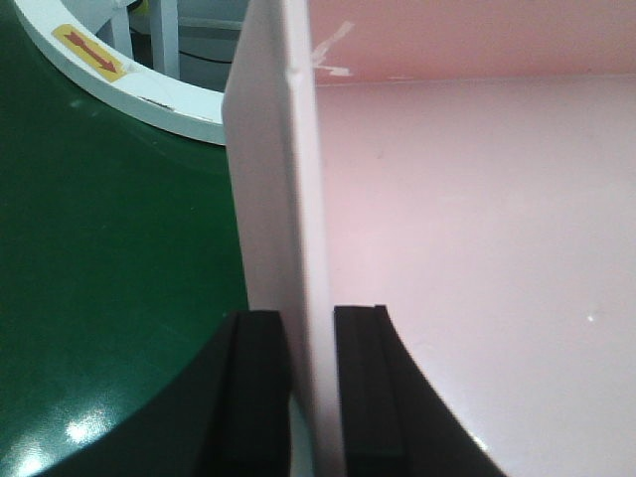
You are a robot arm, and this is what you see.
Question: How far does the camera sit from the yellow sticker near (88, 53)?
A. 48 cm
B. 34 cm
Answer: A. 48 cm

Question: Report the depth value at pixel (541, 301).
A. 22 cm
B. 36 cm
Answer: A. 22 cm

Question: Taking 30 cm as the threshold, is pixel (29, 280) beyond it from the camera?
A. No
B. Yes
Answer: B. Yes

Question: Given pixel (510, 417) and pixel (242, 354), return the one closer to the camera.
A. pixel (242, 354)
B. pixel (510, 417)
Answer: A. pixel (242, 354)

Question: How much further from the lens than pixel (459, 410) is pixel (17, 319)?
A. 86 cm
B. 8 cm
C. 18 cm
D. 39 cm
Answer: C. 18 cm

Question: Distance of pixel (526, 372) from the lens?
A. 5 cm
B. 10 cm
C. 21 cm
Answer: C. 21 cm

Question: I'd like to know the distance between pixel (541, 301) and the yellow sticker near (88, 53).
A. 99 cm
B. 21 cm
C. 46 cm
D. 10 cm
Answer: C. 46 cm

